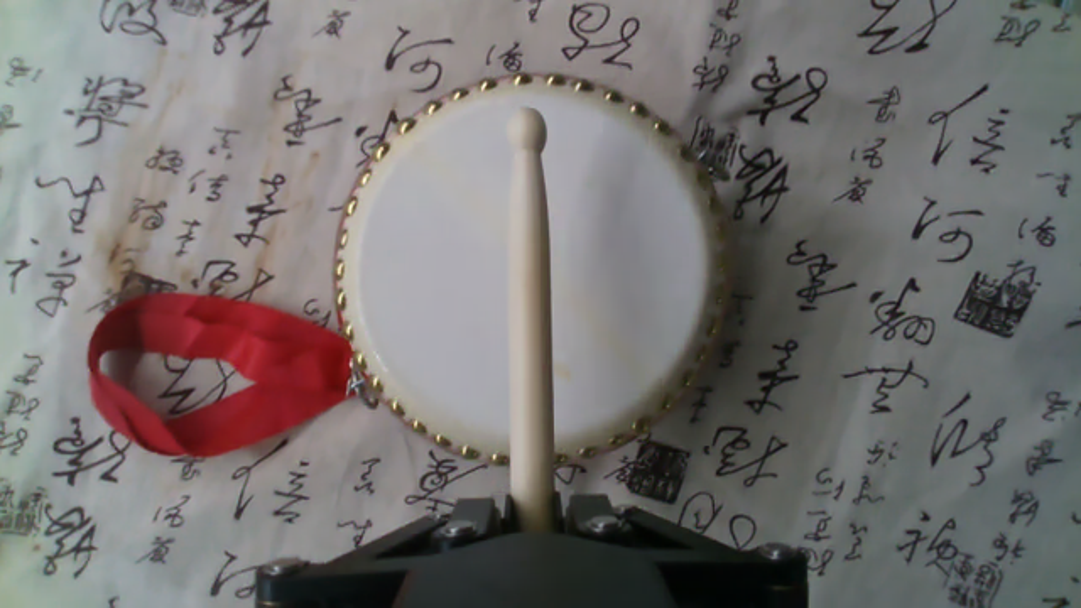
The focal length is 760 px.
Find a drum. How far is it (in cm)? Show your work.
Location: (635, 217)
Edge pixels: (335, 269), (723, 269)
Size in pixels = 723 - 335 = 388 px
Physical size ≈ 16.0 cm
Depth = focal length × physical size / size in pixels = 760 × 16.0 / 388 = 31.3 cm
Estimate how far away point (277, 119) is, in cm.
42.5
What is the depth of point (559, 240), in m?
0.309
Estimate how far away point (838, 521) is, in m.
0.423
